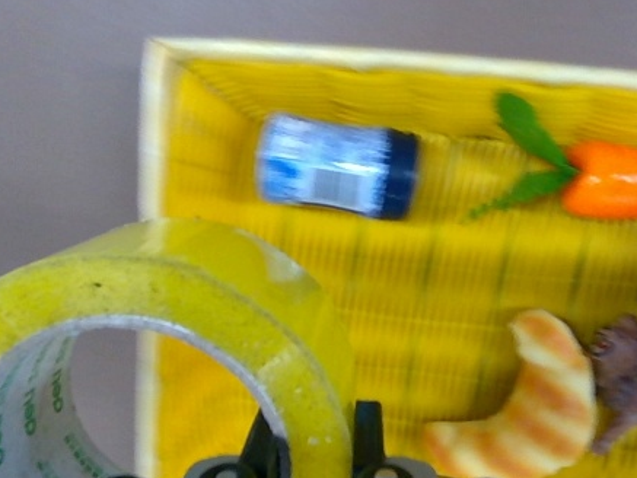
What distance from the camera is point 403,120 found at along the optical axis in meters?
0.304

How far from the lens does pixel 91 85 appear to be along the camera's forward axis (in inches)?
13.66

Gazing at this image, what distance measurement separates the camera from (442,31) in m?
0.316

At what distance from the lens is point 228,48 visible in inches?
10.37

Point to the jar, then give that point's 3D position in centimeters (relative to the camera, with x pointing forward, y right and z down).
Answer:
(335,168), at (28.1, 0.9, -3.5)

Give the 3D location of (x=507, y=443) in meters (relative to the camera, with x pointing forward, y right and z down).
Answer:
(0.325, 0.111, 0.121)

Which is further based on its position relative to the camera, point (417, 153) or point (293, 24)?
point (293, 24)

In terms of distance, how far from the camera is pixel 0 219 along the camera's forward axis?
370 mm

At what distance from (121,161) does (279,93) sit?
4.72 inches

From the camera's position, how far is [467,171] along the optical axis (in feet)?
1.065

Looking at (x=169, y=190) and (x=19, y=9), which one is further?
(x=19, y=9)

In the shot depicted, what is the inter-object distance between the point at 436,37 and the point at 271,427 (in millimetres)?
255

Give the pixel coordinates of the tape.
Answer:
(111, 362)

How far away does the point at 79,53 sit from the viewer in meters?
0.344

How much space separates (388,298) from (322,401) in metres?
0.218

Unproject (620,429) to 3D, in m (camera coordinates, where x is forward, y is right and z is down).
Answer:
(0.312, 0.173, 0.110)

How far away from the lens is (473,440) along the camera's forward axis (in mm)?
334

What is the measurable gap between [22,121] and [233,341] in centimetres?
29.6
